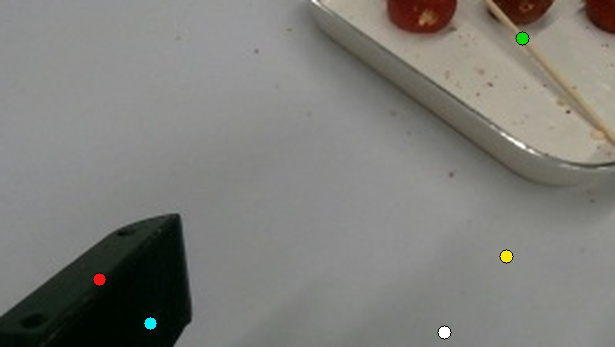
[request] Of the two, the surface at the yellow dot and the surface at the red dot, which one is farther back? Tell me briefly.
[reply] My answer is the surface at the yellow dot.
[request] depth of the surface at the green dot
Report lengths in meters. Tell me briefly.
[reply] Somewhere near 0.190 m.
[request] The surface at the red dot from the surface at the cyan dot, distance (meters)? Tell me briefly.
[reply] About 0.015 m, straight-line.
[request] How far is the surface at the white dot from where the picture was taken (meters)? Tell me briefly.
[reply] The camera is 0.127 m from the surface at the white dot.
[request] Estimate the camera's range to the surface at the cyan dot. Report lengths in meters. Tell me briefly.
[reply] It's about 0.080 m away.
